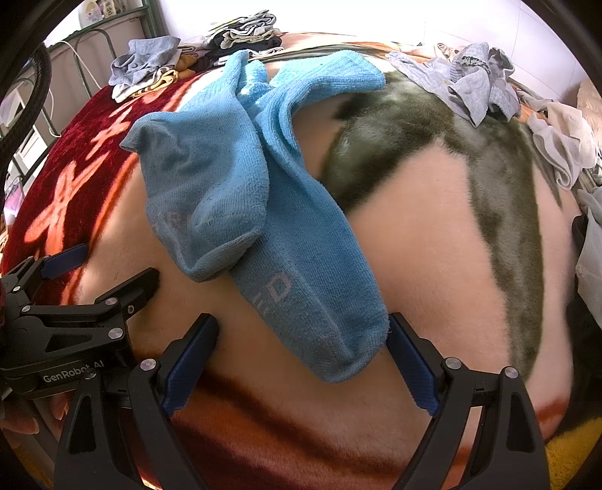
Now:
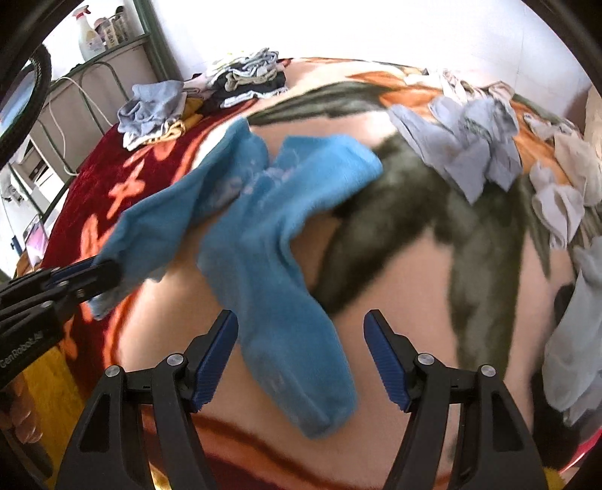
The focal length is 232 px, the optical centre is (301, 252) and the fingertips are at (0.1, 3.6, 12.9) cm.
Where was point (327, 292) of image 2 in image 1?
[334, 186]
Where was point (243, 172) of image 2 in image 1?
[240, 84]
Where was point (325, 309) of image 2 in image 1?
[333, 197]
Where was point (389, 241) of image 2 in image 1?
[400, 143]
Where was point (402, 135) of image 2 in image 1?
[401, 72]
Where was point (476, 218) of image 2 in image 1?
[483, 139]
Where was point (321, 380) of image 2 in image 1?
[333, 288]
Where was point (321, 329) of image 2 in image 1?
[330, 219]
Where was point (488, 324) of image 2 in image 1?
[517, 238]
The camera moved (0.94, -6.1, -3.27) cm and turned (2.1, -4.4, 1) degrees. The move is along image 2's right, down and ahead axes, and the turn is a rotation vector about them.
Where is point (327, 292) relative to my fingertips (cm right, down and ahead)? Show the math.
Same point in image 1: (334, 186)
Lens distortion: small
Without the rotation = (334, 186) rotated by (-2.1, 4.4, -1) degrees = (351, 194)
Parallax in y = 194 − 292 = -98 px
Pixels from centre = 194 − 252 = -58 px
Depth = (focal length × move down − pixels from centre × move ahead) ÷ parallax = (232 × (-6.1) − (-58) × (-3.27)) ÷ (-98) = (-1415.2 − 189.66) ÷ (-98) = -1604.86 ÷ (-98) = 16.4 cm
Right of the camera = (x − centre x) × depth ÷ focal length = (327 − 301) × 16.4 ÷ 232 = 1.8 cm
Down from the camera = (y − centre y) × depth ÷ focal length = (292 − 252) × 16.4 ÷ 232 = 2.8 cm
Offset = (right, down, depth) − fingertips = (1.8, 2.8, 16.4) − (0.1, 3.6, 12.9) = (1.7, -0.8, 3.5) cm
Between the fingers? no
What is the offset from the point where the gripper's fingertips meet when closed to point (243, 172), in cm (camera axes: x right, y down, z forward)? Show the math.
Same point in image 1: (240, 84)
Lens distortion: too large to triangulate
Estimated depth ≈ 18.7 cm
Right of the camera ≈ -5.0 cm
Down from the camera ≈ -6.9 cm
Offset = (right, down, depth) − fingertips = (-5.0, -6.9, 18.7) − (0.1, 3.6, 12.9) = (-5.1, -10.5, 5.8) cm
Between the fingers? no
